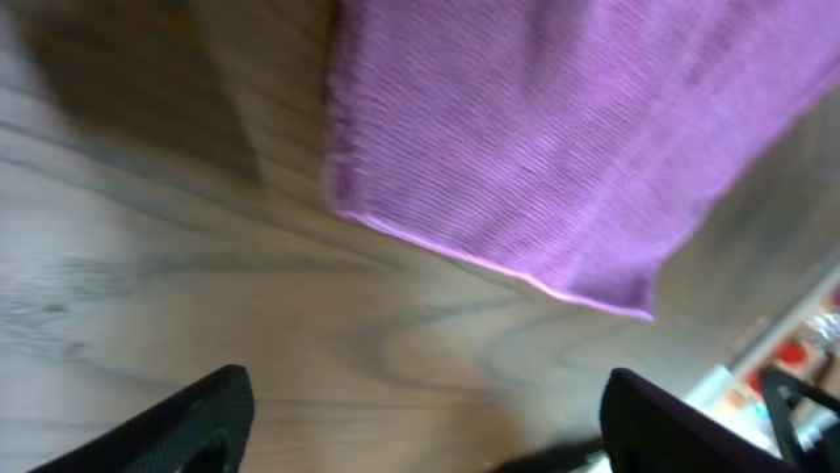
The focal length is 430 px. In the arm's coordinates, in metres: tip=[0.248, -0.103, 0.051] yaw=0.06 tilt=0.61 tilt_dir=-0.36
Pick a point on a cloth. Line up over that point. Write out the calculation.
Cloth: at (553, 124)
Going straight down, the gripper lands at: (314, 234)
Gap right in the picture: about 0.096 m
Gap up in the picture: about 0.016 m
Picture right, in the arm's axes = (cos(yaw), sin(yaw)) = (cos(0.06), sin(0.06)) = (0.998, 0.060)
Picture up, in the arm's axes = (-sin(yaw), cos(yaw)) = (-0.060, 0.998)
Move = gap right * picture right + gap up * picture up = 0.096 * (0.998, 0.060) + 0.016 * (-0.060, 0.998) = (0.095, 0.022) m
Target = tip + move = (0.248, -0.103) + (0.095, 0.022) = (0.343, -0.081) m
Length of the move = sqrt(0.095^2 + 0.022^2) = 0.098 m
Lined up to begin with (within 0.02 m)? 0.098 >= 0.02, so no
